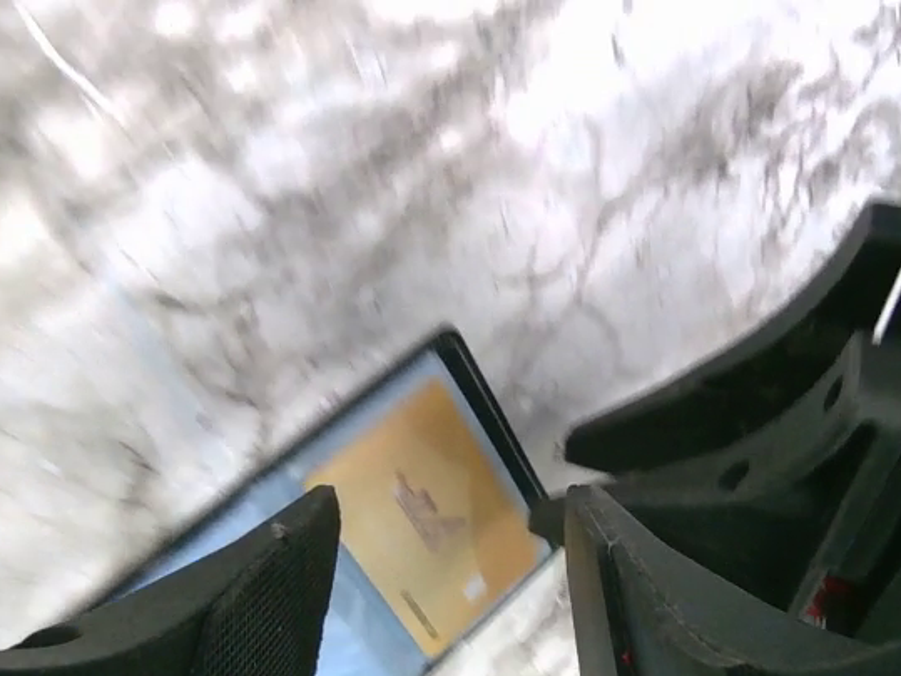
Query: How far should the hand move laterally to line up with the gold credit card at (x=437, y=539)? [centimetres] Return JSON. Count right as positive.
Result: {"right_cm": -0.9}
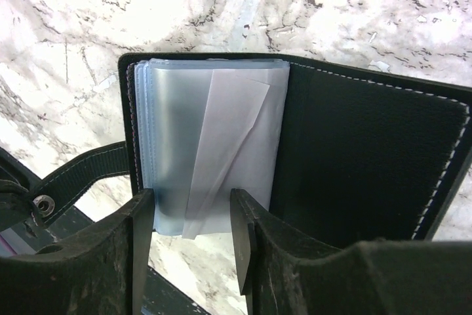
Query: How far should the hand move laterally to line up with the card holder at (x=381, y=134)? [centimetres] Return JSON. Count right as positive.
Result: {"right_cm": 7.2}
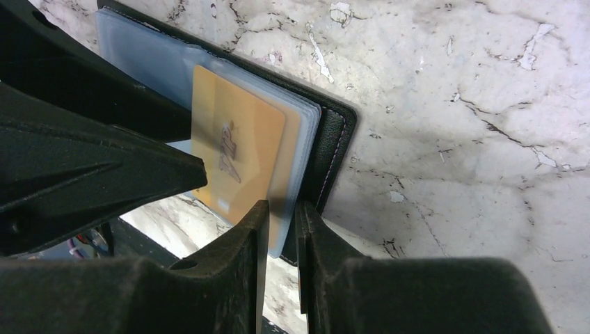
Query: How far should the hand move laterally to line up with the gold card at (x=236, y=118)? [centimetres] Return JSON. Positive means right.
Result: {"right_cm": -2.1}
